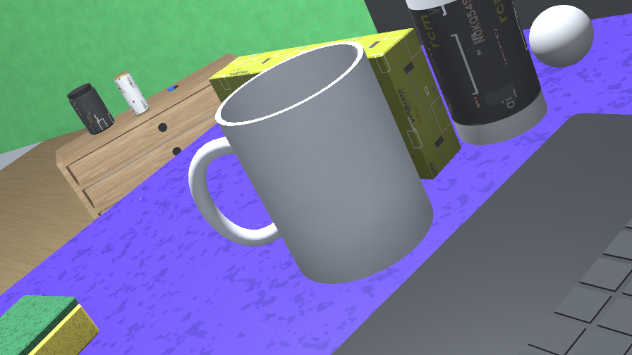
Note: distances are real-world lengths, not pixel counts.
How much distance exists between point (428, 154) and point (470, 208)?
0.054 m

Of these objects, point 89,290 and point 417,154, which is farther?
point 89,290

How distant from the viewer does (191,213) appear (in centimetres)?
56.1

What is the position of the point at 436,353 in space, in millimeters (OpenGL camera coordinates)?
(50, -74, -290)

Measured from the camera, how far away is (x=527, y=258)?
317mm

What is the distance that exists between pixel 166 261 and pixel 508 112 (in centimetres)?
26.0

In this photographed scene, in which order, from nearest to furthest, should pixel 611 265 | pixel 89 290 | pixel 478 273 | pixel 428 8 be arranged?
pixel 611 265 < pixel 478 273 < pixel 428 8 < pixel 89 290

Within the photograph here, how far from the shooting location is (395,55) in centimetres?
41.0

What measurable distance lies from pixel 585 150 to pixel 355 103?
12.7 centimetres

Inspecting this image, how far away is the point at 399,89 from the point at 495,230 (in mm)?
111

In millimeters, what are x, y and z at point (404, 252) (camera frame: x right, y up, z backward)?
(48, -41, -380)

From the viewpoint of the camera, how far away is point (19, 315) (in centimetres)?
45.6

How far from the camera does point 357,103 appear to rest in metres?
0.350

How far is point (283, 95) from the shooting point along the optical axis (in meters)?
0.420

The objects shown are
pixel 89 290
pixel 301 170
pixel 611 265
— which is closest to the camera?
pixel 611 265

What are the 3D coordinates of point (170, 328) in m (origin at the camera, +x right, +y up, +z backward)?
(-0.089, -0.092, -0.423)

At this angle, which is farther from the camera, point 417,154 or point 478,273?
point 417,154

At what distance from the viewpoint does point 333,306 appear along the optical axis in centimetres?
37.0

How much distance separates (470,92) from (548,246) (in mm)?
141

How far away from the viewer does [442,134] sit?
44.3cm

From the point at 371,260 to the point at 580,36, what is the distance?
0.222 meters

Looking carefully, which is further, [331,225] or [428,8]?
[428,8]

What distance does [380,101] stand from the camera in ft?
1.202
